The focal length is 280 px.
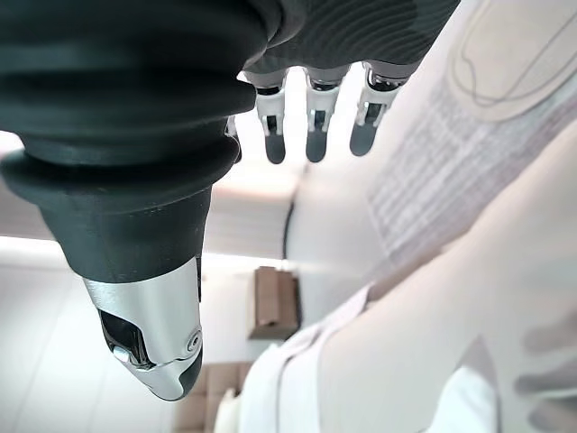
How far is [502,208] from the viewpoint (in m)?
0.423

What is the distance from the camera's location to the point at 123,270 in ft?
0.208

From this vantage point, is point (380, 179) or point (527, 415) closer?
point (527, 415)

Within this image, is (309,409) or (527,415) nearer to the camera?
(527,415)

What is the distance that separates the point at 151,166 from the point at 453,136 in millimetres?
1065

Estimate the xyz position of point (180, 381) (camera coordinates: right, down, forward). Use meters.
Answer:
(-0.029, 0.046, 0.086)

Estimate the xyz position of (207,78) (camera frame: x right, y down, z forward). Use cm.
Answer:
(-1.3, -2.9, 5.4)

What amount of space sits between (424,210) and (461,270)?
64.9cm

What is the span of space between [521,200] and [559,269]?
10.7 cm

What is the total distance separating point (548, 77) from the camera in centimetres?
64.1

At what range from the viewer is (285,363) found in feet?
3.425

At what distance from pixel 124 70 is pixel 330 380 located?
776 millimetres

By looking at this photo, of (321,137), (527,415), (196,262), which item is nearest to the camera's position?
(196,262)

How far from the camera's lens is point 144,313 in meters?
0.071

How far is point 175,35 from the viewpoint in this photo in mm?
47

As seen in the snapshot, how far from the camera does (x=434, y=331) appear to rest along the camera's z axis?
428 millimetres

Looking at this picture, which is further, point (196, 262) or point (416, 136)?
point (416, 136)

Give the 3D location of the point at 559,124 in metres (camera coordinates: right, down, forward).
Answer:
(0.624, -0.234, 0.619)

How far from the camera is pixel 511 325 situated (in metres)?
0.350

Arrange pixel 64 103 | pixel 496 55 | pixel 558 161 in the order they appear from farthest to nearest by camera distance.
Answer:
pixel 496 55
pixel 558 161
pixel 64 103

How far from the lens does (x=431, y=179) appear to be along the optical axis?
98.4 cm

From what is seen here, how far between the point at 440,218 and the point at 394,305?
1.748 ft

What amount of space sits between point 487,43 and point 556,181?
2.151 ft
